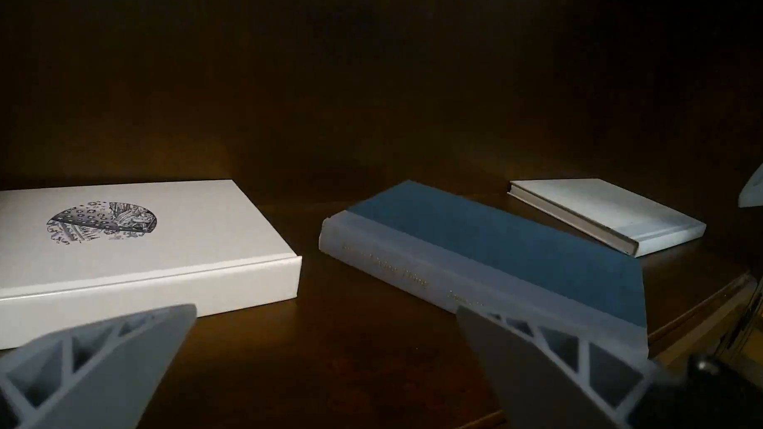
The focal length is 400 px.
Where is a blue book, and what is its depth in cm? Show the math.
Position in the image: (503, 248)
Edge pixels: (335, 214), (645, 317)
Apparent span = sqrt((645 - 335)^2 + (317 - 214)^2) = 327 px
True span: about 24.1 cm
Depth = focal length * true span / apparent span = 400 * 24.1 / 327 = 29.5 cm
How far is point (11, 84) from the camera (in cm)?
28.5
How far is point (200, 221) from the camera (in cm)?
29.8
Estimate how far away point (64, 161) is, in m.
0.326
